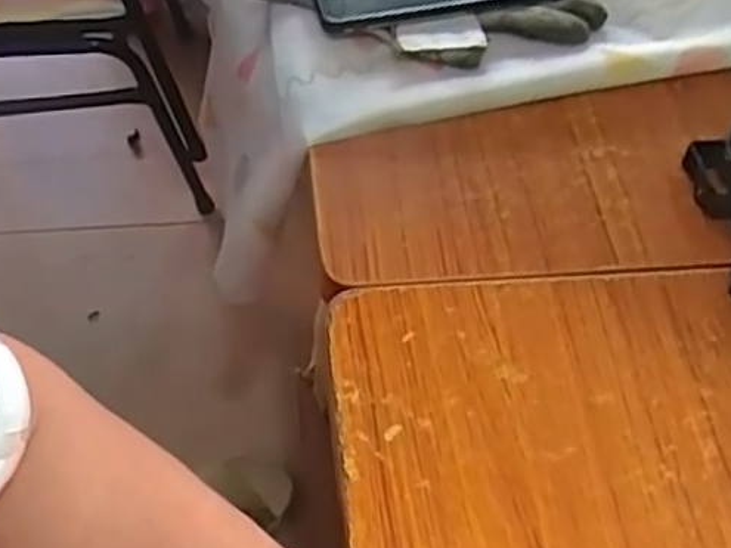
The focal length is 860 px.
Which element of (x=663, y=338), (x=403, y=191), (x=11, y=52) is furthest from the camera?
(x=11, y=52)

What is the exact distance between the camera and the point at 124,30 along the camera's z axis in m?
0.96

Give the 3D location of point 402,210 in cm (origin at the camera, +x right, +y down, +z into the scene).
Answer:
(2.0, -3.5, 47.9)

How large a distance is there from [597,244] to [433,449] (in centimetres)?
15.6

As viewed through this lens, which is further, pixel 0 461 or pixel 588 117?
pixel 588 117

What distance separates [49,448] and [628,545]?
0.25 metres

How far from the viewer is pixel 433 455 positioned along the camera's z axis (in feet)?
1.31

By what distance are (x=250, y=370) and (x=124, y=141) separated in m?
0.41

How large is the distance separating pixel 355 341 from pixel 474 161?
14.0 cm

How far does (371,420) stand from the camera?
40.7 centimetres

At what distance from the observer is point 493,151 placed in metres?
0.51

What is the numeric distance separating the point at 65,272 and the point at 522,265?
84.0cm

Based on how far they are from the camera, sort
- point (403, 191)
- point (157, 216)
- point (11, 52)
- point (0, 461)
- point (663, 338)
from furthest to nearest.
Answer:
point (157, 216), point (11, 52), point (403, 191), point (663, 338), point (0, 461)

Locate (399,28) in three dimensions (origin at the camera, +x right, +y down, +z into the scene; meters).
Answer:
(0.021, -0.152, 0.548)

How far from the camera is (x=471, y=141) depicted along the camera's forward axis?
51.0cm

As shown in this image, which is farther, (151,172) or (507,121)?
(151,172)

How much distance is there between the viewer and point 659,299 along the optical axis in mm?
454

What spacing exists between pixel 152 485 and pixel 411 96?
0.980 feet

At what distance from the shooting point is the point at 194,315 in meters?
1.10

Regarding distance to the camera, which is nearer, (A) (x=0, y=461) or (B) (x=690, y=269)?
(A) (x=0, y=461)

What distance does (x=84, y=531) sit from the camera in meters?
0.30

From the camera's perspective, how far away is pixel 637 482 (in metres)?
0.40

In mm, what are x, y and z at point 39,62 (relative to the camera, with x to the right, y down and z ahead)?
(-365, -235, 972)
